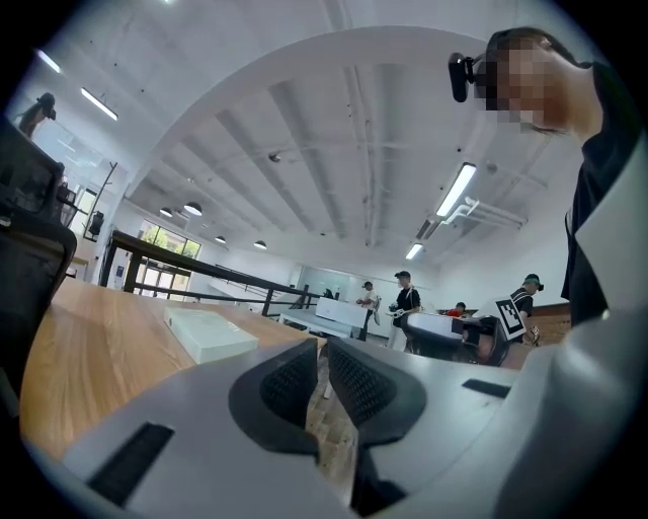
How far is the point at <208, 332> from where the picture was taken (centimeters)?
42 cm
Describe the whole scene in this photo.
A wide fisheye view shows a large, bright indoor room with white walls, a white beamed ceiling and strip lights. In front there is a wooden tabletop with a pale rectangular object on it, and a person wearing a head-mounted device leans in at the right. Several other people wearing caps are farther back, near desks and a dark railing.
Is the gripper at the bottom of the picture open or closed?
The gripper looks nearly closed, with only a narrow gap between its two black fingers.
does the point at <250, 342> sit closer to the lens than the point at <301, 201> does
Yes
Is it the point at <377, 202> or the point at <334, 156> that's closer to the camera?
The point at <334, 156>
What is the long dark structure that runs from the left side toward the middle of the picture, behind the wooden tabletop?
It is a dark railing.
